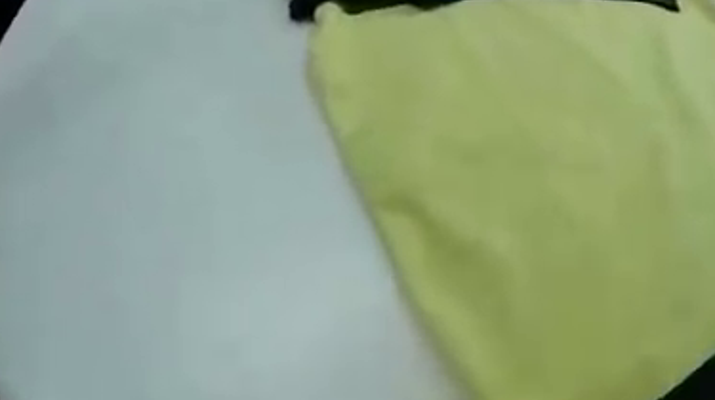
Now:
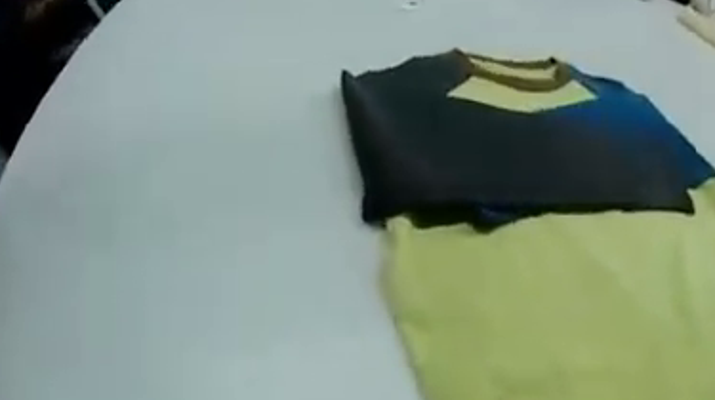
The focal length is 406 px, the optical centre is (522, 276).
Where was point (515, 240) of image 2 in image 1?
[465, 15]
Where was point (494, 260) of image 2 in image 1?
[441, 33]
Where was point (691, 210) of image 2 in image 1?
[674, 7]
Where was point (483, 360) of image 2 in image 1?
[422, 123]
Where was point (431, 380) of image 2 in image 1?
[358, 148]
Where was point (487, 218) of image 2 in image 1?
out of view
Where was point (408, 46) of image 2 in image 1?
out of view
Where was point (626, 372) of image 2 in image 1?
[606, 141]
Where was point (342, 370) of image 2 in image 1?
[256, 156]
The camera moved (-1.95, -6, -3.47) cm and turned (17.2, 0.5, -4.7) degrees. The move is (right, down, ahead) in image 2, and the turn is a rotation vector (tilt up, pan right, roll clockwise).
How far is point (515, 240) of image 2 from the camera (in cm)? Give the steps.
Match in image 1: (465, 15)
Lens distortion: too large to triangulate
Estimated depth: about 25.2 cm
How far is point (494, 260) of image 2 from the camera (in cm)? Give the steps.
Match in image 1: (441, 33)
Lens distortion: too large to triangulate
Estimated depth: about 23.8 cm
